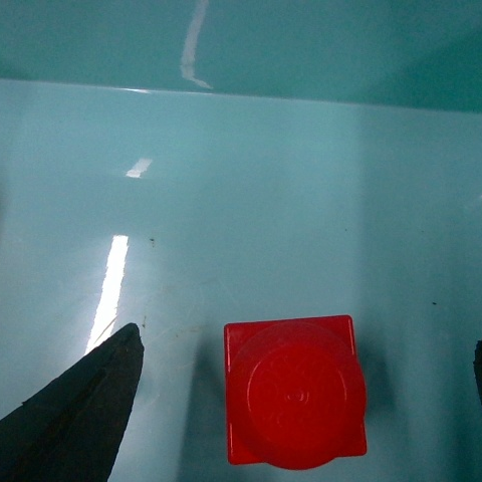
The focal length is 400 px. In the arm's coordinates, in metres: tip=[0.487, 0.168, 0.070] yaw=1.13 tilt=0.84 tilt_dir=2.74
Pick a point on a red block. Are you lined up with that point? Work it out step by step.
Red block: pixel (293, 393)
Going straight down, the gripper lands at: (307, 342)
Offset right in the picture ≈ -0.003 m
Offset up in the picture ≈ -0.012 m
Picture right, in the arm's axes = (cos(yaw), sin(yaw)) = (cos(1.13), sin(1.13)) = (0.427, 0.904)
Picture up, in the arm's axes = (-sin(yaw), cos(yaw)) = (-0.904, 0.427)
Move = offset right × picture right + offset up × picture up = -0.003 × (0.427, 0.904) + (-0.012) × (-0.904, 0.427) = (0.010, -0.008) m
Goal = tip + move = (0.487, 0.168) + (0.010, -0.008) = (0.497, 0.160) m
Length of the move = √(0.010² + (-0.008)²) = 0.013 m
Lined up (within 0.02 m)? 0.013 < 0.02, so yes
